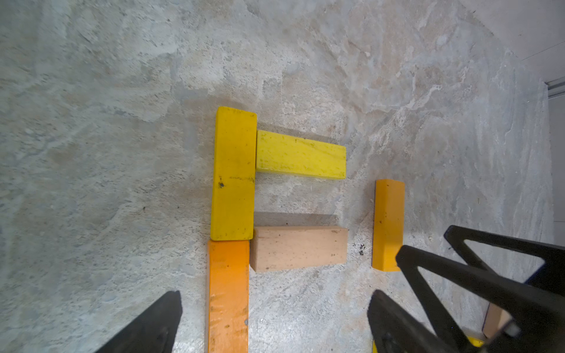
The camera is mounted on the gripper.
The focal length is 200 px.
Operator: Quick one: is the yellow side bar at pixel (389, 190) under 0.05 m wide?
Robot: yes
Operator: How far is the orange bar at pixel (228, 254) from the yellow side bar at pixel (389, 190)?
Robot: approx 0.168 m
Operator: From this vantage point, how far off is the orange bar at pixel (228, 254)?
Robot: 0.137 m.
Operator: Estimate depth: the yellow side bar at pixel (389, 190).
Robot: I'd say 0.202 m.
